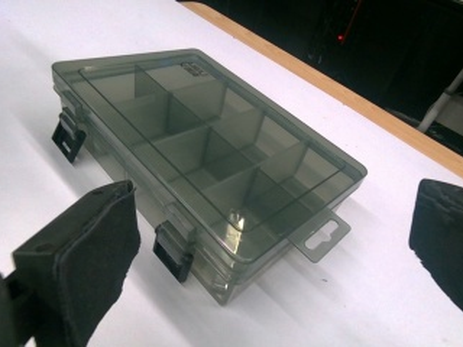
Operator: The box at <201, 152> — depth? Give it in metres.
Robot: 0.238 metres
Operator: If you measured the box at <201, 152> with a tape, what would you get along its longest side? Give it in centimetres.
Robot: 21.6 centimetres
